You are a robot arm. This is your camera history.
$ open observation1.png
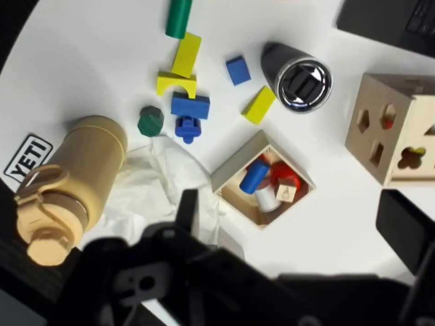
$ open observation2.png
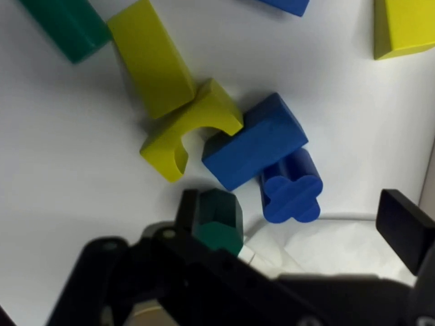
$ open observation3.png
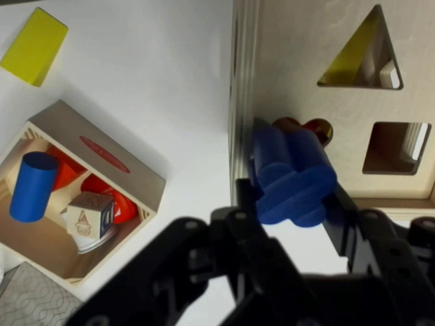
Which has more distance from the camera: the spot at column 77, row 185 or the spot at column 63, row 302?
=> the spot at column 63, row 302
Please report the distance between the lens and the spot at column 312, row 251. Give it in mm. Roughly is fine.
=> 405 millimetres
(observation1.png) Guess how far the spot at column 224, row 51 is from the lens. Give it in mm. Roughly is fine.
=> 520 millimetres
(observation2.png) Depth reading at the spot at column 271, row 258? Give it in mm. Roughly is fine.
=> 267 millimetres
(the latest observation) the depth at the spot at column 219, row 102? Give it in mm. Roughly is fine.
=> 320 millimetres
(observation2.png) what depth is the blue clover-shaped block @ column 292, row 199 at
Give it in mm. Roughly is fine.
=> 186 millimetres
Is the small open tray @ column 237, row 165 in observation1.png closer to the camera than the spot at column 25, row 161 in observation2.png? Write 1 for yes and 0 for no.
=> 0
